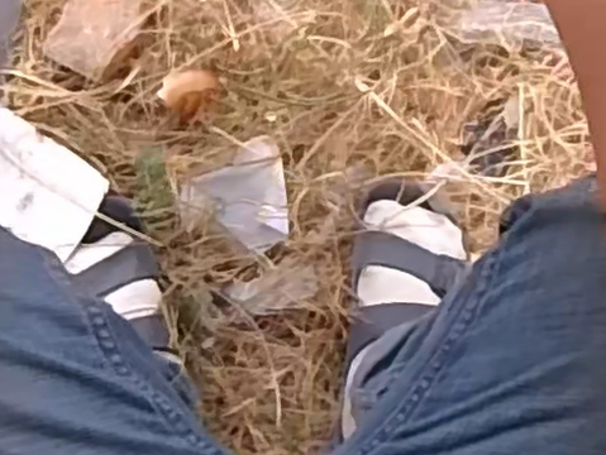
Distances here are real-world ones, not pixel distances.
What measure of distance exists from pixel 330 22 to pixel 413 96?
3.92 inches

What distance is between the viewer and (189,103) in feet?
2.328

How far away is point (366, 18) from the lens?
75.0 centimetres

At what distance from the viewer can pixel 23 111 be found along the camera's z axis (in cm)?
73.8

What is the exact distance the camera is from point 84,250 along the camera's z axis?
72.0 cm

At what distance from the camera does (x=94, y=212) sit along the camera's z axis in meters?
0.712

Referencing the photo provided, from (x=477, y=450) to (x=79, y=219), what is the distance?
44.6 centimetres

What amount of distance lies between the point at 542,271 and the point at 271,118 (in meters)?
0.388

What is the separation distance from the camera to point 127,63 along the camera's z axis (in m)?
0.743

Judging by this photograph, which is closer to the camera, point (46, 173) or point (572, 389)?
point (572, 389)

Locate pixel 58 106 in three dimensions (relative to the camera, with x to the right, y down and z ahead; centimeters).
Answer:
(-22.3, -11.0, 74.6)

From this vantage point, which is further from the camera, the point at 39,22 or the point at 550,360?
the point at 39,22

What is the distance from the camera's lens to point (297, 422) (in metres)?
0.731

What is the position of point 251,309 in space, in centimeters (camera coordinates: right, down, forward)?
(-4.6, 7.2, 71.7)

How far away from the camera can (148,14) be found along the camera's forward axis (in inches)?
28.32

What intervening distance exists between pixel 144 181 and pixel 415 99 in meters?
0.251

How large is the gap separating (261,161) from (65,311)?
0.347 m

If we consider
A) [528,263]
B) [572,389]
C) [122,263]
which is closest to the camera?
[572,389]

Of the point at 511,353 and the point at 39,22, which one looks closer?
the point at 511,353

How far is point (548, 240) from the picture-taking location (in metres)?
0.399

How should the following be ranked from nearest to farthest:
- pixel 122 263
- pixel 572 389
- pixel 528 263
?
1. pixel 572 389
2. pixel 528 263
3. pixel 122 263

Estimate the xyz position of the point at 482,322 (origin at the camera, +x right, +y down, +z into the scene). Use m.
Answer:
(0.090, 0.048, 0.414)

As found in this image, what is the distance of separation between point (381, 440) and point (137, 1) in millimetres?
454
